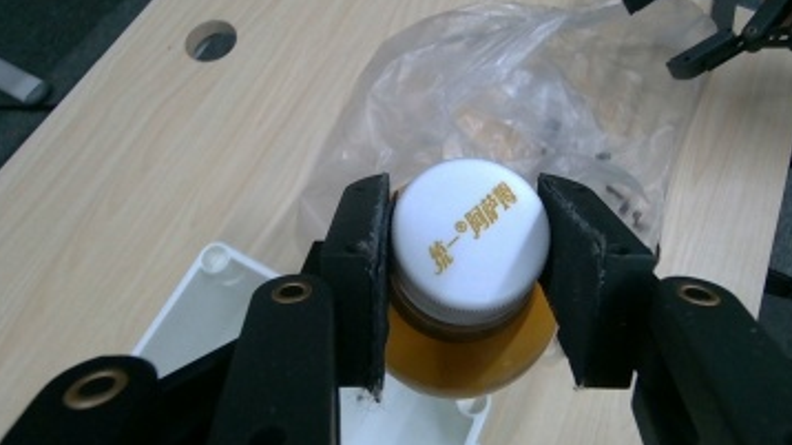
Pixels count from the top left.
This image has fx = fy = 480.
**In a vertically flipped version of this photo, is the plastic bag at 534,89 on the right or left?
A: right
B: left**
A: right

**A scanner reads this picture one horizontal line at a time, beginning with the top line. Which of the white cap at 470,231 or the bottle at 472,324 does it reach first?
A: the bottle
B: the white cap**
B: the white cap

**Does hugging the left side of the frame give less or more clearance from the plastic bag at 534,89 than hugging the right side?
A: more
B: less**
A: more

